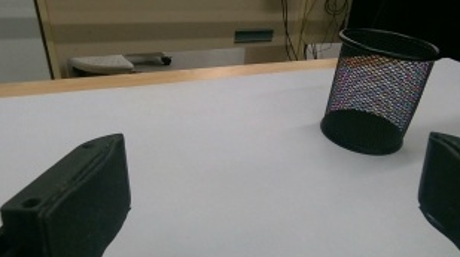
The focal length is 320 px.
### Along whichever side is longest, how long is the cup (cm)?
12.3 centimeters

